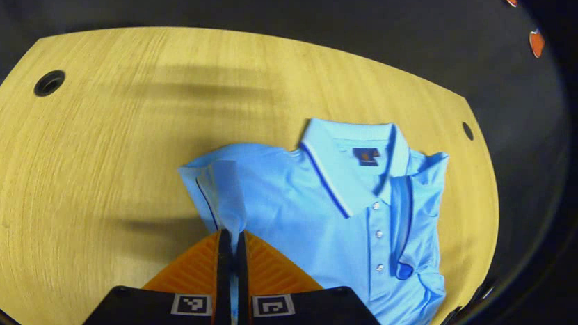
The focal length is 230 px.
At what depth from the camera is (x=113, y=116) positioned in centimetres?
18.5

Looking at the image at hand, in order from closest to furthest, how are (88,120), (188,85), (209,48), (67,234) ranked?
(67,234) < (88,120) < (188,85) < (209,48)

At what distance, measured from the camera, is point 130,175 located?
0.17 m

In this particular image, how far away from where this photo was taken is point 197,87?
0.786 feet

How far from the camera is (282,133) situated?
255 mm

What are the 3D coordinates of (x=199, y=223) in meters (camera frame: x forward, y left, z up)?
(0.181, 0.077, -0.064)

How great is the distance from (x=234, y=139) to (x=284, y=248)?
0.14m

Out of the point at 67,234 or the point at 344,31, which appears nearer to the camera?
the point at 67,234

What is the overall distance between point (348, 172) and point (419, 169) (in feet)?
0.45

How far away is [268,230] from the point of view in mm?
202

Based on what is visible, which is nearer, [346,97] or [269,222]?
[269,222]

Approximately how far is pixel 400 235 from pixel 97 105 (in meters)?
0.41

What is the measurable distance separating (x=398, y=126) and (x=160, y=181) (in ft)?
1.15

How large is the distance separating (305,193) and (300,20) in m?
0.29

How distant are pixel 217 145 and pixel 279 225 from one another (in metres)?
0.11

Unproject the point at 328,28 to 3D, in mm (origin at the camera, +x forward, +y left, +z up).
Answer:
(305, -82, 243)

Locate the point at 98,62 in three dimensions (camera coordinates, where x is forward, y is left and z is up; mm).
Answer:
(198, 264, 161)

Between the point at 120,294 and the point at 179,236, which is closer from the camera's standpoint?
the point at 120,294

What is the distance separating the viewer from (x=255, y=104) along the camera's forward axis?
258mm

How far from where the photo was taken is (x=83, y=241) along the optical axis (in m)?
0.12

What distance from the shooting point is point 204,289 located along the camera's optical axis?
0.245ft

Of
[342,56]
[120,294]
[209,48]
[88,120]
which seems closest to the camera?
[120,294]

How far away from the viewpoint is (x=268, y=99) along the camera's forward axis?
10.57 inches
